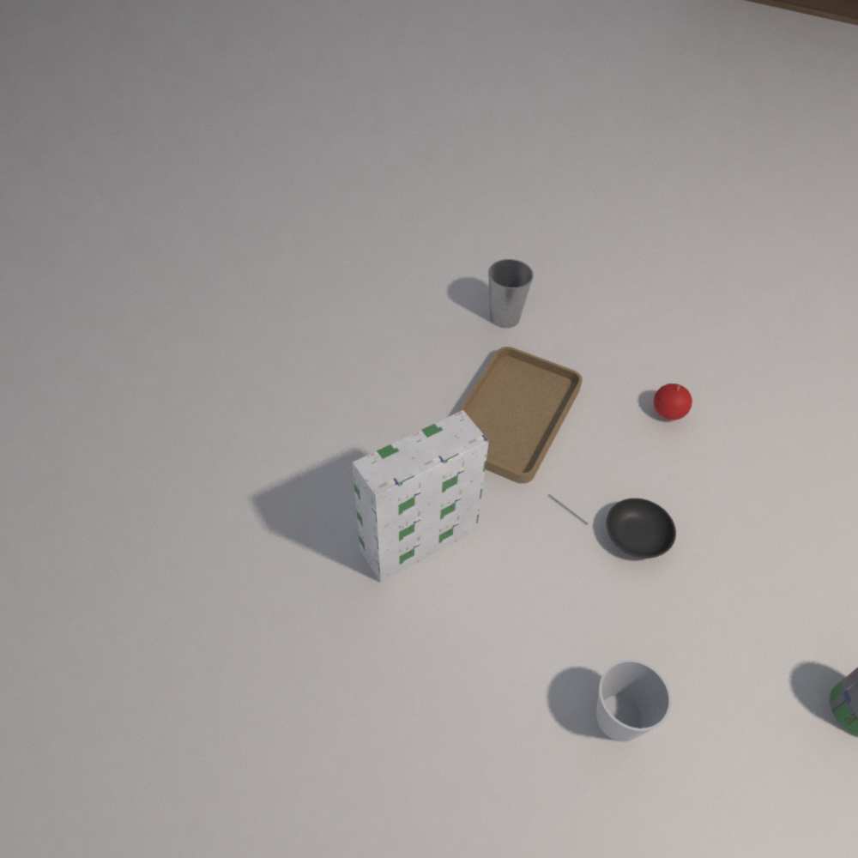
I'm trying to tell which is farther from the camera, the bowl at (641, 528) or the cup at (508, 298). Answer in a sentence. The more distant is the cup.
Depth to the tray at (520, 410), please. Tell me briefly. Depth: 1.27 m.
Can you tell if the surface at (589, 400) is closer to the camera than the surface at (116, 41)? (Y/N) Y
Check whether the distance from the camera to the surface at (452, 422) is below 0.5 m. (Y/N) N
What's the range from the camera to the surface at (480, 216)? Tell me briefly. 1.61 m or so.
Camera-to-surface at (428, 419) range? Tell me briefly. Maybe 1.26 m.
